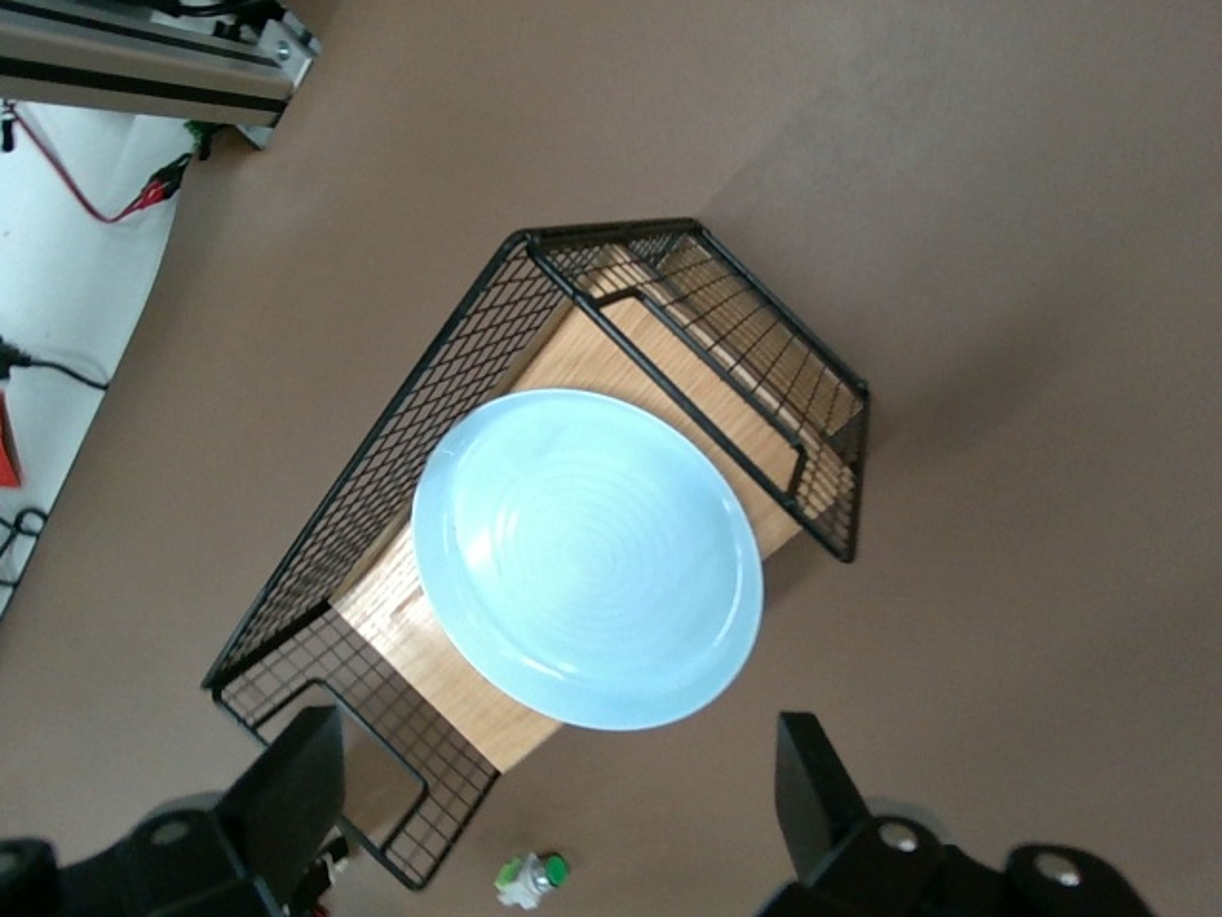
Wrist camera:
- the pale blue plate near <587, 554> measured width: 16.5 cm
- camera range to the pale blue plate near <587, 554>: 33.3 cm
